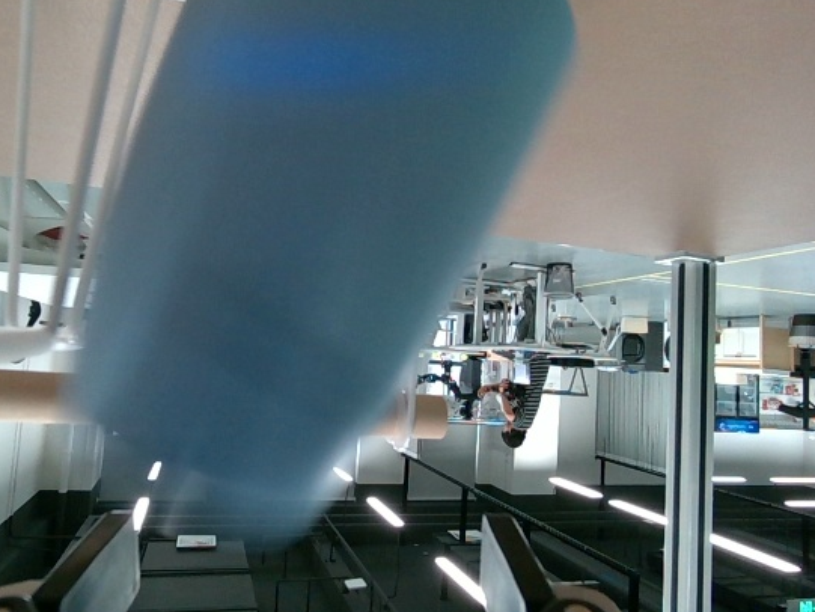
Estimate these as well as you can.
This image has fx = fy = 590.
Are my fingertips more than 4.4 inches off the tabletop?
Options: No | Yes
Yes

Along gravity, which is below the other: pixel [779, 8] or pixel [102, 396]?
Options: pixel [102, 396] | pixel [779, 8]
pixel [779, 8]

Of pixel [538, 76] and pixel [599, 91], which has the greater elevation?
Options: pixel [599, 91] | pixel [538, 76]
pixel [538, 76]

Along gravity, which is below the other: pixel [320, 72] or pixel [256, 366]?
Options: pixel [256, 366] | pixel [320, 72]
pixel [320, 72]

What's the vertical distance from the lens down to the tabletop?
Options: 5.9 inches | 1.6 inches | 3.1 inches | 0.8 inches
5.9 inches

